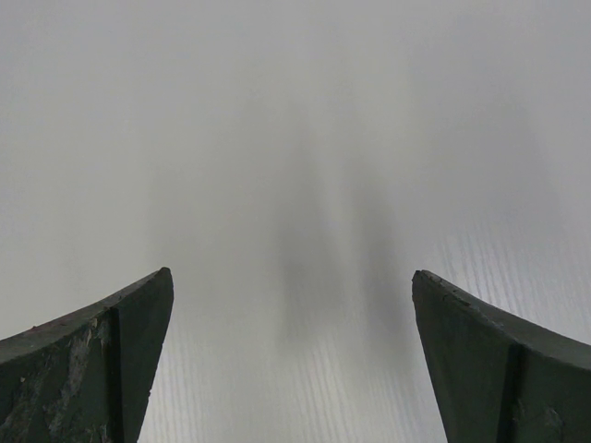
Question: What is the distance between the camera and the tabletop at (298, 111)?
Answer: About 0.267 m

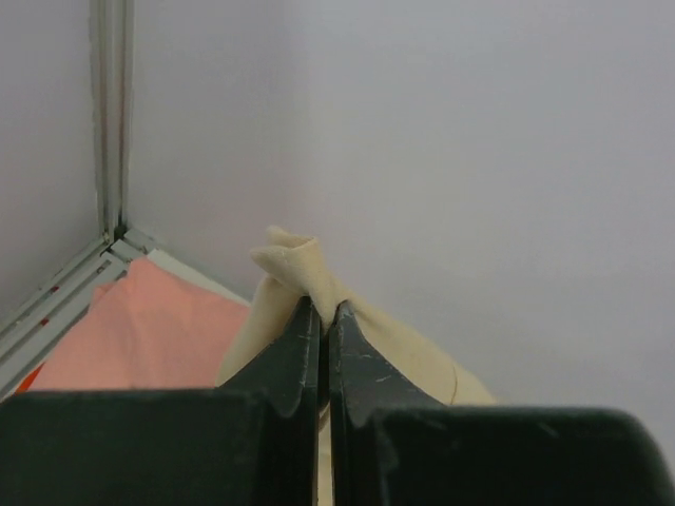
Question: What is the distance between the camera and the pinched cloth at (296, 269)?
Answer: About 0.140 m

